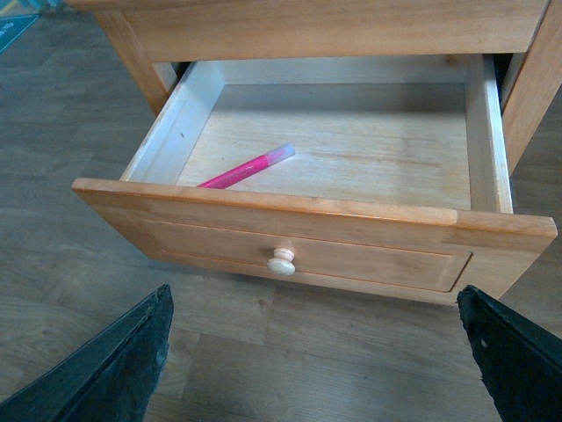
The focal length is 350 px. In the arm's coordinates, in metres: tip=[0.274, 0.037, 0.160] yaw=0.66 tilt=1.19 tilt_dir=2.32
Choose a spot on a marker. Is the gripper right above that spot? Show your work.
Marker: at (246, 170)
Where the gripper would land: below the image
Gap right in the image ≈ -0.092 m
Gap up in the image ≈ 0.254 m
Image right, in the arm's axes = (cos(yaw), sin(yaw)) = (cos(0.66), sin(0.66)) = (0.790, 0.613)
Image up, in the arm's axes = (-sin(yaw), cos(yaw)) = (-0.613, 0.790)
Move = gap right · image right + gap up · image up = -0.092 · (0.790, 0.613) + 0.254 · (-0.613, 0.790) = (-0.228, 0.144) m
Goal = tip + move = (0.274, 0.037) + (-0.228, 0.144) = (0.046, 0.181) m
Distance to move = √((-0.228)² + 0.144²) = 0.270 m
Lined up (within 0.02 m)? 0.270 ≥ 0.02, so no
